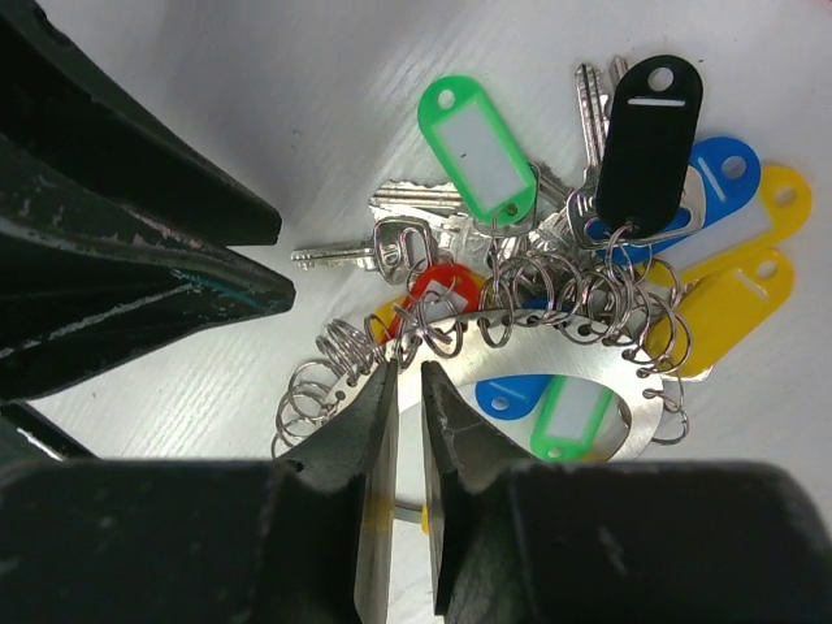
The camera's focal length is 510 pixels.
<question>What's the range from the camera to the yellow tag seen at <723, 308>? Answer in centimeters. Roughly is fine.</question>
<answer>About 16cm.</answer>
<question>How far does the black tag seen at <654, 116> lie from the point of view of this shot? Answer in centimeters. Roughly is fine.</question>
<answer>Looks like 14cm.</answer>
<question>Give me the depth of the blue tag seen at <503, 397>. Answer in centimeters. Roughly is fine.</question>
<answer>The depth is 18cm.</answer>
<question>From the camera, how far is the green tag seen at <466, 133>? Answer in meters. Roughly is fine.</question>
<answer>Looks like 0.15m.</answer>
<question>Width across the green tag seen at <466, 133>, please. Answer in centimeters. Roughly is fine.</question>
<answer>Somewhere near 2cm.</answer>
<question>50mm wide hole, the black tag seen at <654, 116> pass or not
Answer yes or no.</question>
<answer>Yes.</answer>
